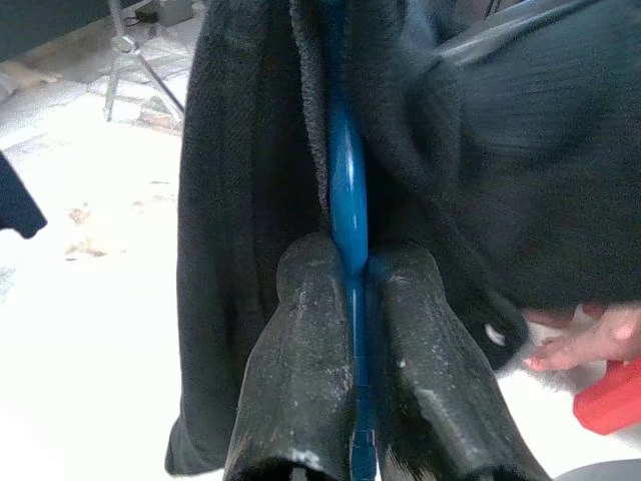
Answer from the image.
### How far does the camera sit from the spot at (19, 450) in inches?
28.3

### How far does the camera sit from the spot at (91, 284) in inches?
35.6

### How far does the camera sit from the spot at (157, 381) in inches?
31.3

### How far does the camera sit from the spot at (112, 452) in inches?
28.4

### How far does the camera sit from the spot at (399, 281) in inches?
2.8

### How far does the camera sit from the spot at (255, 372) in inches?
2.4

